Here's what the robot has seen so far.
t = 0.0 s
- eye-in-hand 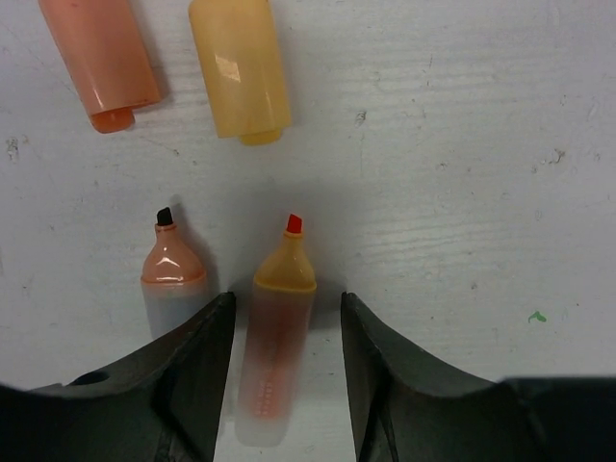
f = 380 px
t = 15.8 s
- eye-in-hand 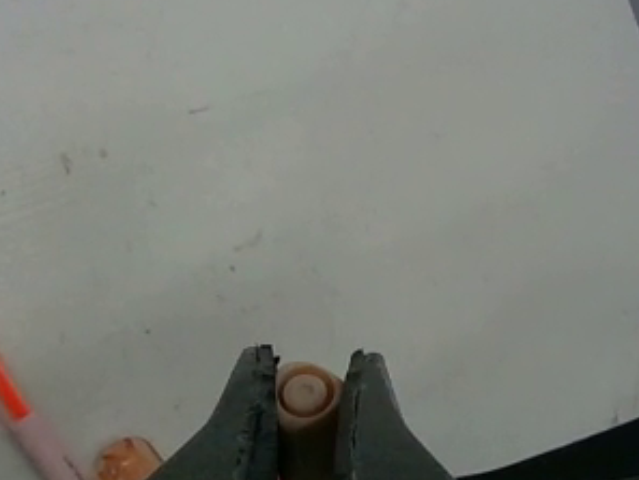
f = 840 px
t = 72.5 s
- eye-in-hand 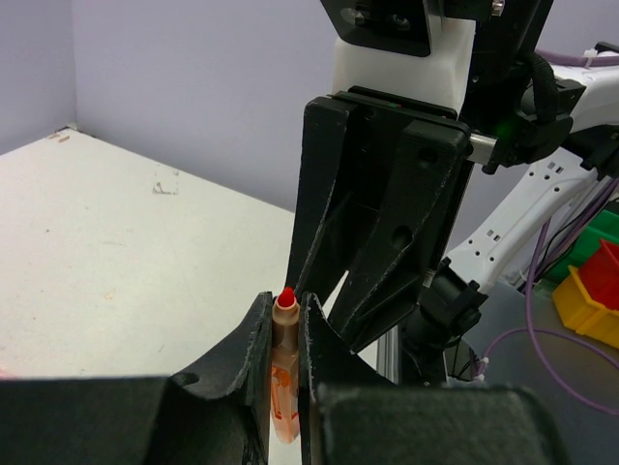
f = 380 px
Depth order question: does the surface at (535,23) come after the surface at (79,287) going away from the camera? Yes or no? no
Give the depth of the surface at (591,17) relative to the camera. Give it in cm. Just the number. 57.2
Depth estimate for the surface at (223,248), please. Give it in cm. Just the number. 63.1
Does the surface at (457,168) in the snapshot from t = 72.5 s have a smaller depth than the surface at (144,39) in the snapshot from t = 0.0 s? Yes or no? no
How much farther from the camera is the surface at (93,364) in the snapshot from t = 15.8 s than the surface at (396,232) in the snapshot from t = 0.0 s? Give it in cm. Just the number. 15.8
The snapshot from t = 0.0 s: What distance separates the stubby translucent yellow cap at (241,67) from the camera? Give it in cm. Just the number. 10.7
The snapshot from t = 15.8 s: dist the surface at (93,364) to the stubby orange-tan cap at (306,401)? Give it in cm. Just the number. 19.4
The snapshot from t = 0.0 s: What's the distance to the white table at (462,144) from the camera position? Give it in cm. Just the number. 13.3
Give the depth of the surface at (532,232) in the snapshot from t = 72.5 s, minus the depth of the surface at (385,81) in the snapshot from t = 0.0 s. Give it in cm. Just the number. 32.8
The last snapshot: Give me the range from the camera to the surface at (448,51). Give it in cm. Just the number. 14.1
